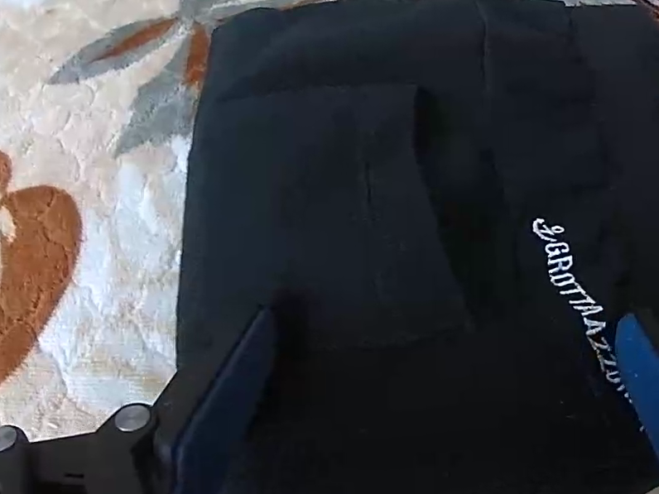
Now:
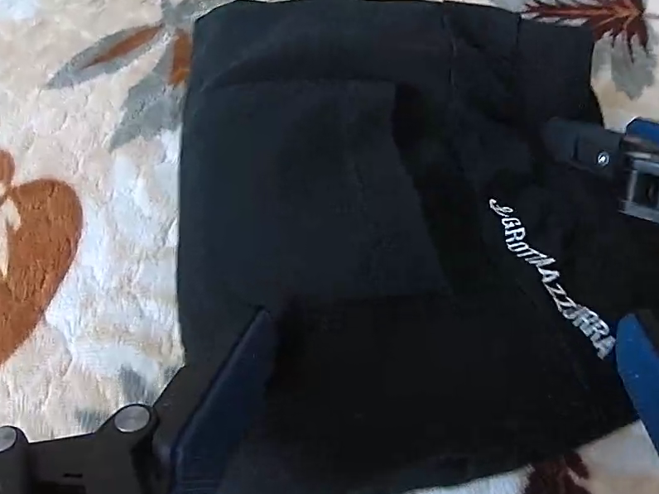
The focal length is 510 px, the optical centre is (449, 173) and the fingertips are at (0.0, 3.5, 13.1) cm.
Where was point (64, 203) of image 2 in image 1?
[63, 215]
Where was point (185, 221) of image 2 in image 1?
[187, 236]
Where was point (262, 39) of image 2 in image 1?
[290, 41]
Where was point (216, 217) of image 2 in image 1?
[224, 230]
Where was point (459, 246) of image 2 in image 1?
[486, 277]
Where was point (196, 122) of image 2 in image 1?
[206, 134]
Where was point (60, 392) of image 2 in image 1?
[55, 426]
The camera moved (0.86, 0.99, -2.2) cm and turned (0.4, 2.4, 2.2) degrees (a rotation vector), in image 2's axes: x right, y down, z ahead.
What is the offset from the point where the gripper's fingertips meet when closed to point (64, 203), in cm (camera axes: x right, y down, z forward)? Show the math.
Same point in image 1: (63, 215)
Lens distortion: too large to triangulate
Depth: about 16.8 cm
Right of the camera: about -16.1 cm
Down from the camera: about 1.3 cm
From the fingertips = (right, down, depth) - fingertips = (-16.1, 1.3, 16.8) - (0.0, 3.5, 13.1) = (-16.1, -2.2, 3.7) cm
If I closed now, would that point be between the fingertips? no
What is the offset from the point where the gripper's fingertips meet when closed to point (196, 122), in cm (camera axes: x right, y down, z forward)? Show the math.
Same point in image 1: (206, 134)
Lens distortion: too large to triangulate
Depth: about 16.3 cm
Right of the camera: about -8.9 cm
Down from the camera: about -1.8 cm
From the fingertips = (right, down, depth) - fingertips = (-8.9, -1.8, 16.3) - (0.0, 3.5, 13.1) = (-8.9, -5.3, 3.2) cm
If I closed now, would that point be between the fingertips? no
